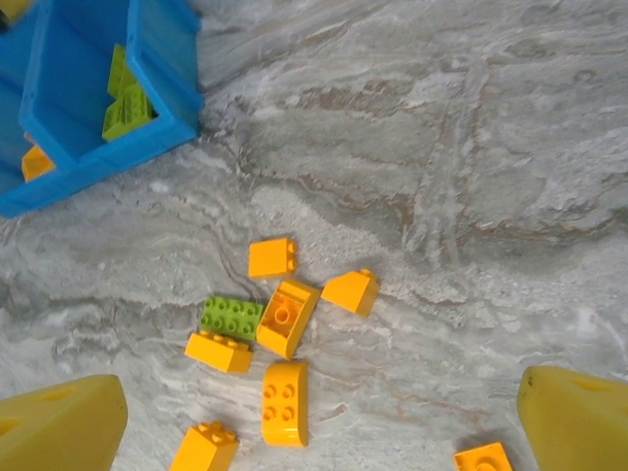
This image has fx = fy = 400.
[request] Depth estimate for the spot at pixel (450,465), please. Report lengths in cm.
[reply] The camera is separated from the spot at pixel (450,465) by 26.8 cm.
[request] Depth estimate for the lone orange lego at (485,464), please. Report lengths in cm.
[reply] The camera is separated from the lone orange lego at (485,464) by 25.2 cm.
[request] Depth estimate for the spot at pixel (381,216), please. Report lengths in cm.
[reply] The camera is separated from the spot at pixel (381,216) by 34.9 cm.
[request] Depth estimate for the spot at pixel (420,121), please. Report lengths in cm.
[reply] The camera is separated from the spot at pixel (420,121) by 36.4 cm.
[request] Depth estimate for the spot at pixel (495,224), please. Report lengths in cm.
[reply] The camera is separated from the spot at pixel (495,224) by 30.8 cm.
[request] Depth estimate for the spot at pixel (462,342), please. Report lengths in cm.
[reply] The camera is separated from the spot at pixel (462,342) by 29.0 cm.
